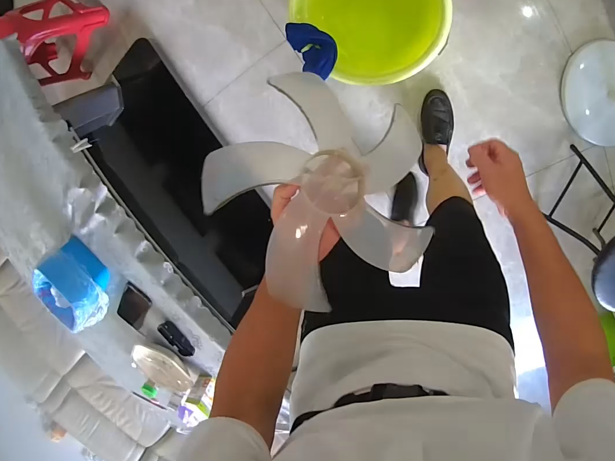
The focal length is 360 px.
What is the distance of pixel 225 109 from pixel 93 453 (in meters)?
2.296

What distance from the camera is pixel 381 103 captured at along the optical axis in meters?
1.060

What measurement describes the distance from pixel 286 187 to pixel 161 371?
29.01 inches

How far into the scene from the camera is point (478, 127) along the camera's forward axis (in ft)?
3.254

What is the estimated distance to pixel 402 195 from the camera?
1.162 m

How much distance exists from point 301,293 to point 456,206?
49.5 cm

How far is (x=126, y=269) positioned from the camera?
2.498 ft

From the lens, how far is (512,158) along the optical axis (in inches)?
17.60

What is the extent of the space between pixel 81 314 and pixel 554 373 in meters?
0.920

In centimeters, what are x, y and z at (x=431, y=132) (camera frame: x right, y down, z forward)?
(37.5, -30.4, 102.5)

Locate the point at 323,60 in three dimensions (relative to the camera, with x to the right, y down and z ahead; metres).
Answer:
(0.027, -0.387, 0.747)

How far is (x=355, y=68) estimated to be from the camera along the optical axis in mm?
757

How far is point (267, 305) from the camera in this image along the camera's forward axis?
0.460 metres

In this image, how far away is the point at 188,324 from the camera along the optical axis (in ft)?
2.647

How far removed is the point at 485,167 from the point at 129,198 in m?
1.853

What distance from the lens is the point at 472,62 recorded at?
905mm

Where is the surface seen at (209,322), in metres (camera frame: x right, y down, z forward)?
(-0.237, 0.218, 0.813)

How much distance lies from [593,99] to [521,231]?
2.575 ft
